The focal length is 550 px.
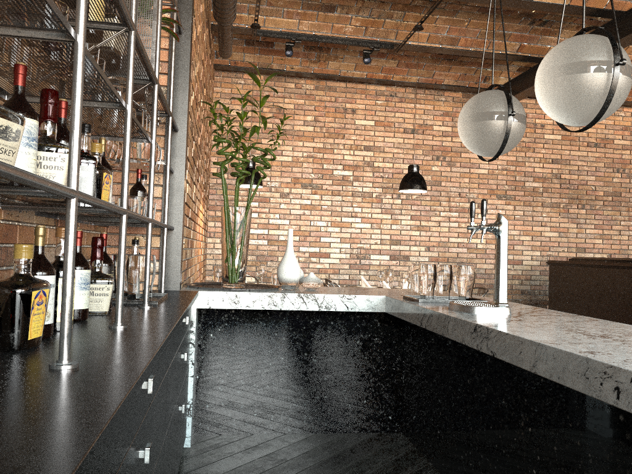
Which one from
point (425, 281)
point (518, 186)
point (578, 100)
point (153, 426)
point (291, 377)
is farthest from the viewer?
point (518, 186)

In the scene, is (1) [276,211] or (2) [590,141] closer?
(1) [276,211]

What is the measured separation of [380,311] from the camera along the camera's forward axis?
3.34 metres

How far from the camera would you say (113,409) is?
0.85 meters

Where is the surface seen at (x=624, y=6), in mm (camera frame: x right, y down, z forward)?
(2848, -2125, 5046)

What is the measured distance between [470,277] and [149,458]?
2174 mm

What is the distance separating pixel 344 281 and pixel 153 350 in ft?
20.6

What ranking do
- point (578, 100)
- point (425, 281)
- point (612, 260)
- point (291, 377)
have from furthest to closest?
point (612, 260) → point (291, 377) → point (425, 281) → point (578, 100)

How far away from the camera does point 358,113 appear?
301 inches

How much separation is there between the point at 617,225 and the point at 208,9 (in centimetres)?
667

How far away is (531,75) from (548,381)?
5.74m

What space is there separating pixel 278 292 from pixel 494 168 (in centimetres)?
563

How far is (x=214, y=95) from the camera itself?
24.1ft

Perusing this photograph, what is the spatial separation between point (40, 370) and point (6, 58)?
0.75m

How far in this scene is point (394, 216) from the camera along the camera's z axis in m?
7.70

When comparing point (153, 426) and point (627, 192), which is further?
point (627, 192)

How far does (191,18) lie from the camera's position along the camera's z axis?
3196 millimetres

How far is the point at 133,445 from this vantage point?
1.24 metres

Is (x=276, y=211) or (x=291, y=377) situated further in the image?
(x=276, y=211)

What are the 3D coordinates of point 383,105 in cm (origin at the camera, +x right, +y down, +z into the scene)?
(95, -185, 772)

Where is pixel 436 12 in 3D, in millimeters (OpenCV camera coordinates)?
(1253, -2330, 5684)

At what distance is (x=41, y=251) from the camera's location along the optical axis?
1.44 m

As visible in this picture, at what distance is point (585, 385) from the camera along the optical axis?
147 cm
